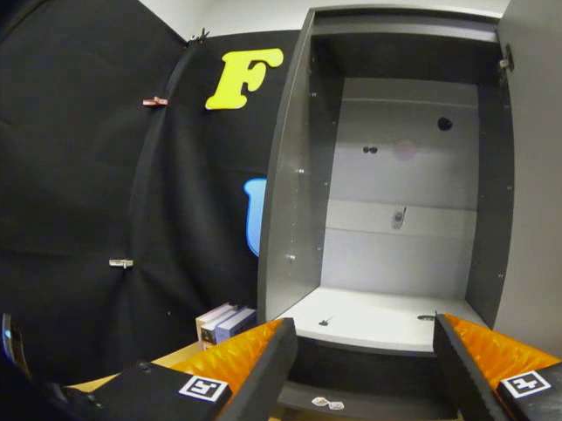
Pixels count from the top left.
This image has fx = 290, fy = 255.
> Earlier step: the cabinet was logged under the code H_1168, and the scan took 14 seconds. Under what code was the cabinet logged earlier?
H_1168
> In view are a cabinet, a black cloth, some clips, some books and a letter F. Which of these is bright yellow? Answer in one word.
F
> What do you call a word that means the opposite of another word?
An antonym
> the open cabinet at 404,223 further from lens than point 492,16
Yes
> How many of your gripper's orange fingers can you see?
There are two orange fingers in view.
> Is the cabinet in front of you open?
Yes, it is.
